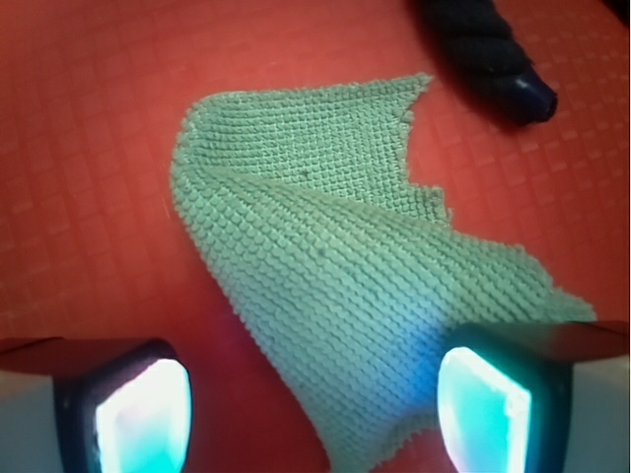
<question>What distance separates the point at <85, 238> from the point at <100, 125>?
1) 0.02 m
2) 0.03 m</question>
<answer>2)</answer>
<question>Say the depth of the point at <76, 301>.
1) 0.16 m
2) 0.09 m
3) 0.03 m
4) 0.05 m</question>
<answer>2)</answer>
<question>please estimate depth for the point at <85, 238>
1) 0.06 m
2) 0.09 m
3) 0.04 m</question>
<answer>2)</answer>
